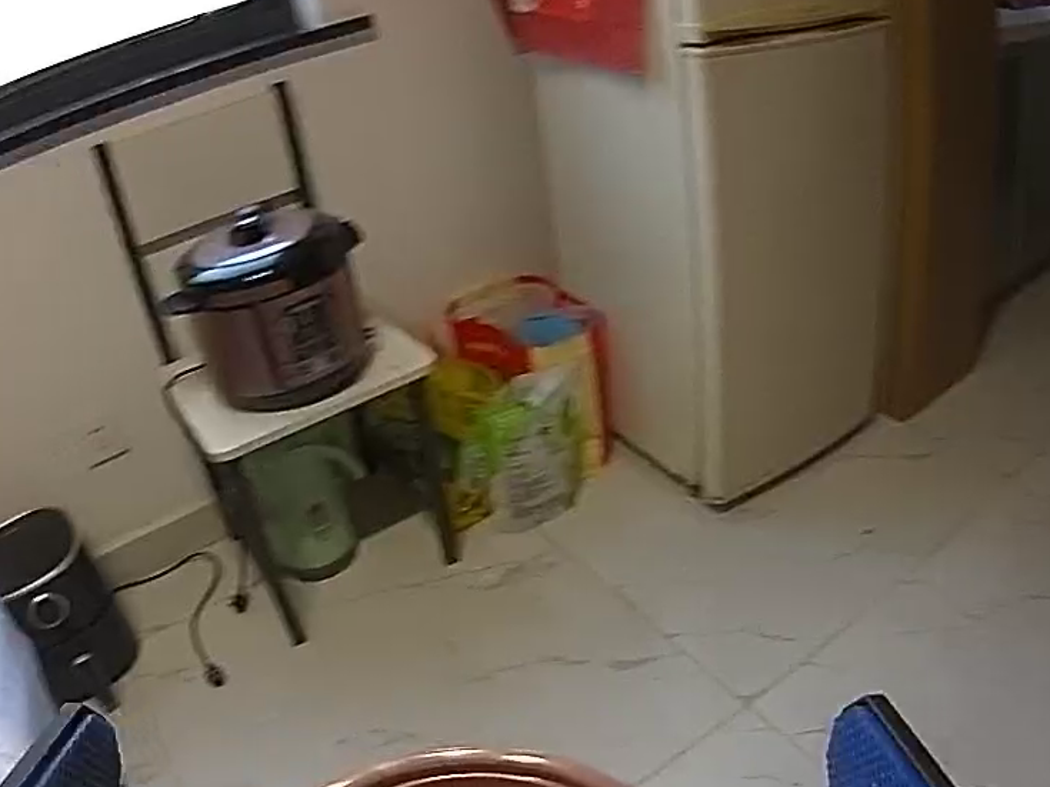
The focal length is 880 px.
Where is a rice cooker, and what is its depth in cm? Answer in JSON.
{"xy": [269, 293], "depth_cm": 118.6}
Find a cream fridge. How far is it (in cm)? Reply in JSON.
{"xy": [722, 190], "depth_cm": 123.4}
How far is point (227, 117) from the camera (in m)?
1.408
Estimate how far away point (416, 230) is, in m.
1.678
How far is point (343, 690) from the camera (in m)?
1.396
